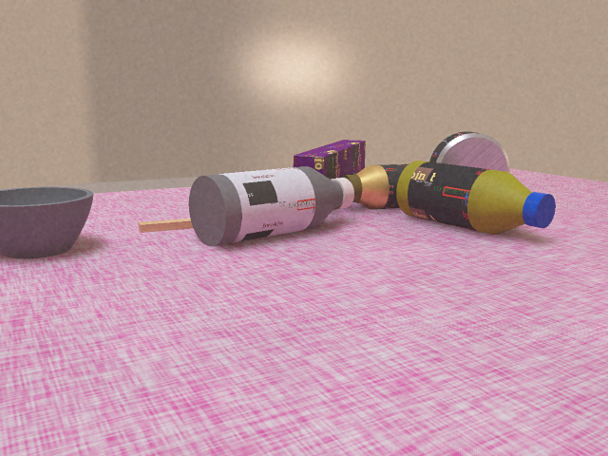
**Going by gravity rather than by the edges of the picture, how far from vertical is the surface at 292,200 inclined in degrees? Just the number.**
11

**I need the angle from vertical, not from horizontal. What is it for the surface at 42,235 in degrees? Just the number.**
27

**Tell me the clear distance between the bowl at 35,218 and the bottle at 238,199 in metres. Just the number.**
0.08

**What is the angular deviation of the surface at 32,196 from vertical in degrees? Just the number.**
13

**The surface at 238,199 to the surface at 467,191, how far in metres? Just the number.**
0.21

